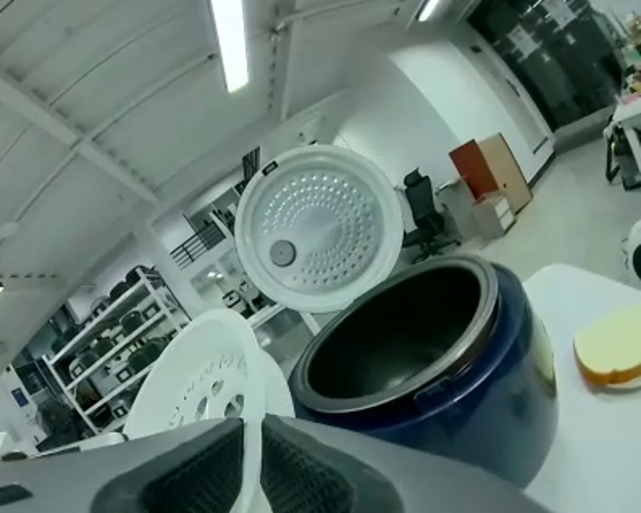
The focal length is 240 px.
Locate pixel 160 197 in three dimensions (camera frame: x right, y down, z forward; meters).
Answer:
(-2.036, -0.853, 2.756)

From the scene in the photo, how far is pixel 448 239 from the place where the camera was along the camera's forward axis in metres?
3.15

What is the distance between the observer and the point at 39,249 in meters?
1.62

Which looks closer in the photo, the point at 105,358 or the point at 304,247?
the point at 304,247

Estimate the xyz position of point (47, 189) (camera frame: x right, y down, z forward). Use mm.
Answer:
(-2332, -739, 1318)

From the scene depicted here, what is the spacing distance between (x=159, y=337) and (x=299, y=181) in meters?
2.89

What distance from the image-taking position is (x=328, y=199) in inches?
16.12

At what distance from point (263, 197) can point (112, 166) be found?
2.28 metres

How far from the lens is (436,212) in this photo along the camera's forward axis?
304.7 cm

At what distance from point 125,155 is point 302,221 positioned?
8.467ft

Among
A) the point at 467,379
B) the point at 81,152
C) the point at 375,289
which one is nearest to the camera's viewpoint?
the point at 467,379

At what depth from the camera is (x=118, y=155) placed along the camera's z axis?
182.6 cm

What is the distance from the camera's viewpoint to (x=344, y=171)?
40.2 cm

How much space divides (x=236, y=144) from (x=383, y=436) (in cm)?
355.7

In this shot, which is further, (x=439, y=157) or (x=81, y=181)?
(x=439, y=157)

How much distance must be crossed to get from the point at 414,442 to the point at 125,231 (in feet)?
11.87

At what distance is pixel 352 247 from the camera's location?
0.41 metres

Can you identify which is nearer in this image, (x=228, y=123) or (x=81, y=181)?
(x=81, y=181)

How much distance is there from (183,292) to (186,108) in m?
2.14

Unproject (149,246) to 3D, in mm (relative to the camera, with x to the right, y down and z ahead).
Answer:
(-2183, -203, 2671)

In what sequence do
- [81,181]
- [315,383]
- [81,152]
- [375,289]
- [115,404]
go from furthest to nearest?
[115,404], [81,181], [81,152], [375,289], [315,383]

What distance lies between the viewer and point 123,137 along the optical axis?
5.620 feet

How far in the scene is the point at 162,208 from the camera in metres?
2.75
